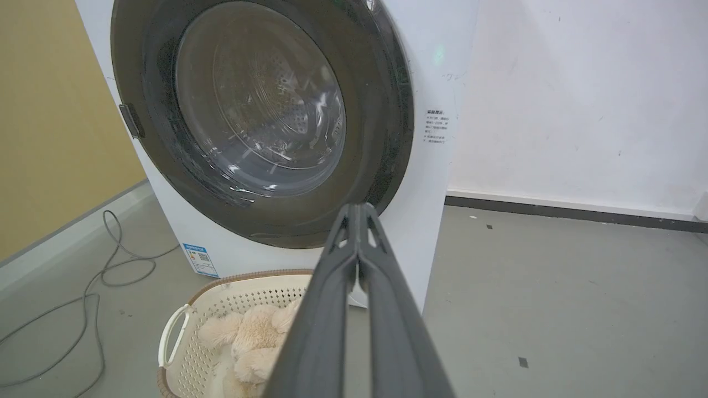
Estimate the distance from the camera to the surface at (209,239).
Roughly 25.1 inches
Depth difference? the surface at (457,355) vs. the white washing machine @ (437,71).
Roughly 9.2 inches
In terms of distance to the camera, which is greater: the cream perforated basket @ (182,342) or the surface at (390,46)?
The cream perforated basket @ (182,342)
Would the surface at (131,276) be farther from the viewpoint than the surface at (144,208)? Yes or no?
No
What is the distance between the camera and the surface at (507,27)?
Roughly 27.6 inches
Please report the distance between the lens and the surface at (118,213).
Roughly 41.3 inches
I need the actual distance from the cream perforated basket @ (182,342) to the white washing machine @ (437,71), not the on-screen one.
Roughly 23.5 inches
